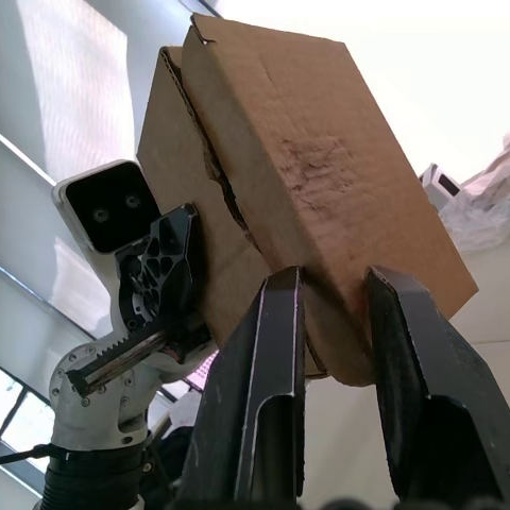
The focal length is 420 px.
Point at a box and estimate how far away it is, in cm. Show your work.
Location: (268, 133)
Edges: (191, 29), (370, 357)
Span in pixels = sqrt((370 - 191)**2 + (357 - 29)**2) = 374 px
Actual span ~ 9.2 cm
Distance = focal length * actual span / span in pixels = 420 * 9.2 / 374 = 10.3 cm
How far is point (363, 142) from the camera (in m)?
0.13
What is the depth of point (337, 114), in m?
0.13
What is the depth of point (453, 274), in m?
0.13
